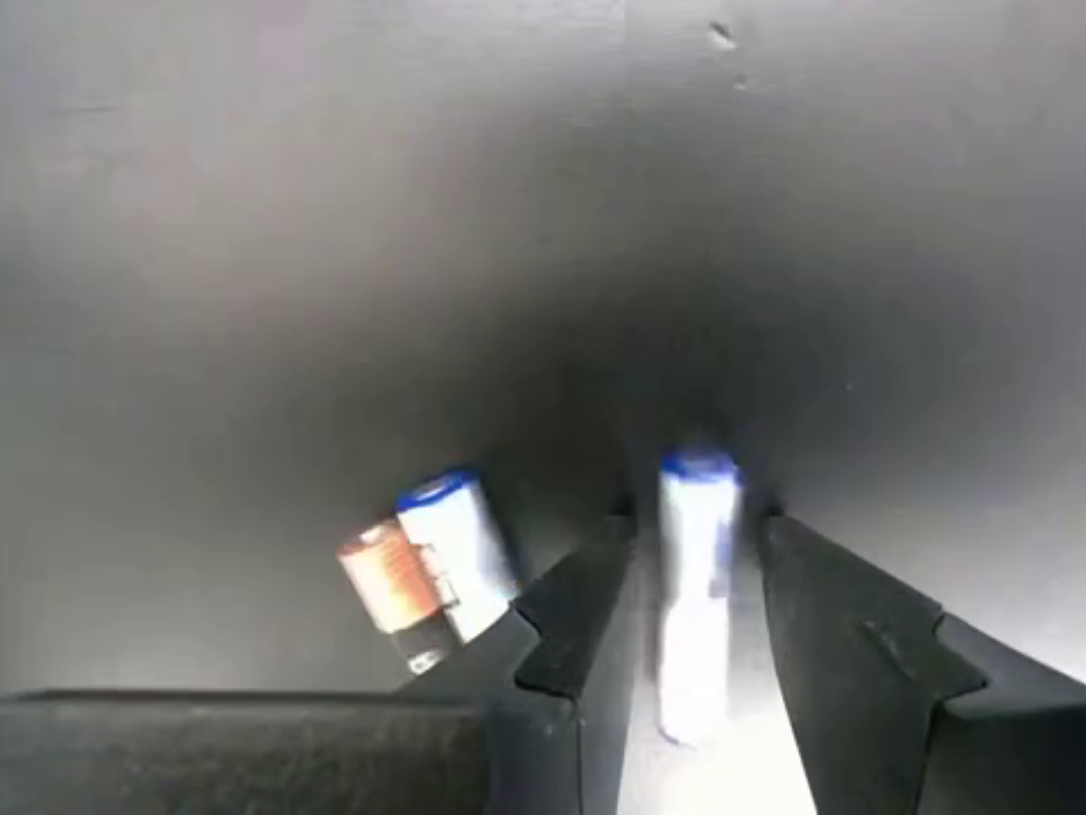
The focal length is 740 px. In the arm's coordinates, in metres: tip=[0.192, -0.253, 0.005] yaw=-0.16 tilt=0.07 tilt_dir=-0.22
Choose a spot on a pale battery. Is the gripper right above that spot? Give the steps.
Pale battery: pixel (693, 594)
Going straight down, the gripper lands at: (698, 541)
Gap right in the image ~ -0.001 m
Gap up in the image ~ -0.006 m
Image right, in the arm's axes = (cos(yaw), sin(yaw)) = (cos(-0.16), sin(-0.16)) = (0.987, -0.159)
Image up, in the arm's axes = (-sin(yaw), cos(yaw)) = (0.159, 0.987)
Move = gap right * image right + gap up * image up = -0.001 * (0.987, -0.159) + (-0.006) * (0.159, 0.987) = (-0.002, -0.006) m
Goal = tip + move = (0.192, -0.253) + (-0.002, -0.006) = (0.190, -0.259) m
Length of the move = sqrt((-0.002)**2 + (-0.006)**2) = 0.006 m
Lined up (within 0.02 m)? 0.006 < 0.02, so yes
